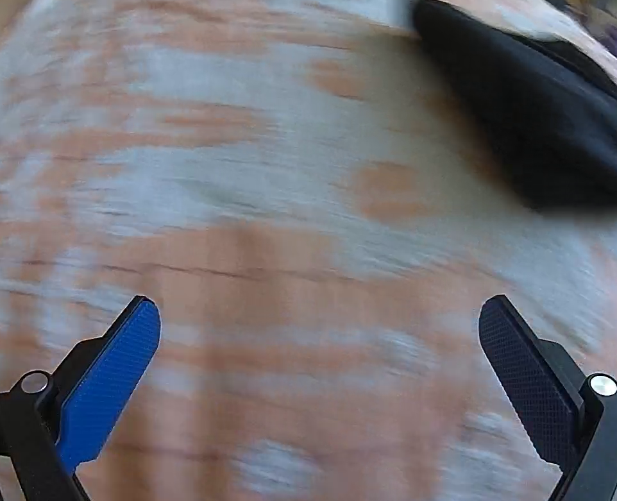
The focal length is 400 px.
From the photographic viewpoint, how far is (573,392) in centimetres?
6.4

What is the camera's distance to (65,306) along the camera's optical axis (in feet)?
0.467

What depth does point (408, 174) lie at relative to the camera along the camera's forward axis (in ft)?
0.737

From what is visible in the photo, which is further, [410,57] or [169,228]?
[410,57]

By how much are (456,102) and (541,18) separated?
53.0 cm

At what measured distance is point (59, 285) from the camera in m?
0.146

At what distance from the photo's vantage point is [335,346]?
156 mm

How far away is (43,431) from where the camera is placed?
54 millimetres

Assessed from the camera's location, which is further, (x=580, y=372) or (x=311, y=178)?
(x=311, y=178)

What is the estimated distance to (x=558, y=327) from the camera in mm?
174

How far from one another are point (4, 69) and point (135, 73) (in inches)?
5.13

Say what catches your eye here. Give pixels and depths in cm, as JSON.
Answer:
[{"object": "folded black garment", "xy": [549, 106], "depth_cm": 19.6}, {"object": "orange-and-white patterned spread", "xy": [215, 183], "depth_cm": 19.9}]

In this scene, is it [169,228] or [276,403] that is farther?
[169,228]

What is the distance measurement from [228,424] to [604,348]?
0.195 meters

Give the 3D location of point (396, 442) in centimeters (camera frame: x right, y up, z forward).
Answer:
(3.3, -7.6, 13.9)

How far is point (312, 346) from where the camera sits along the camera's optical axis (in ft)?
0.507

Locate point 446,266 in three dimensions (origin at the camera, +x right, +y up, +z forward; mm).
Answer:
(67, -9, 186)

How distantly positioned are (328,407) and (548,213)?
181 mm
